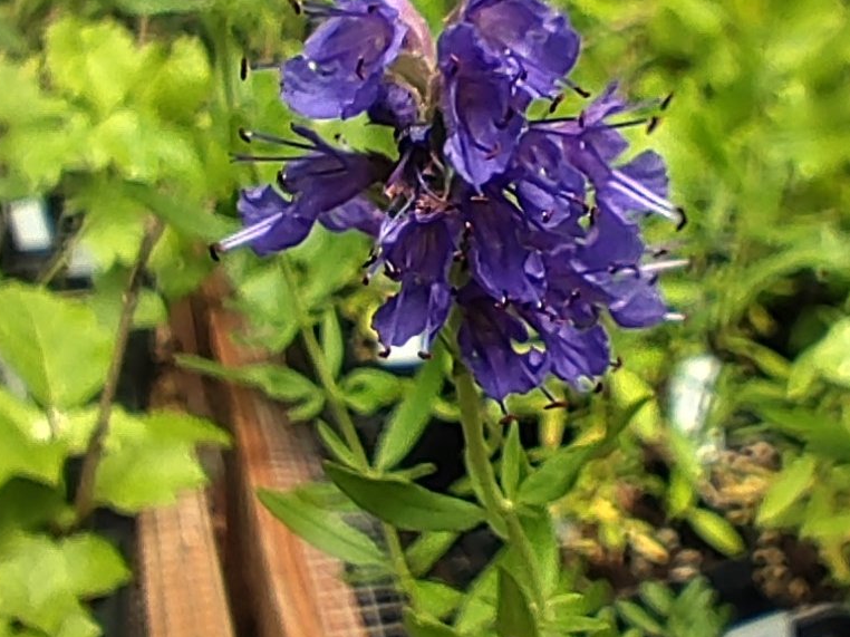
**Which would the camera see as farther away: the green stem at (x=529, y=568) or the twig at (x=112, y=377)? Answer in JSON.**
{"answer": "twig"}

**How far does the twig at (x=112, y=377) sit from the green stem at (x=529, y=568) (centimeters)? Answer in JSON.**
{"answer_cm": 10}

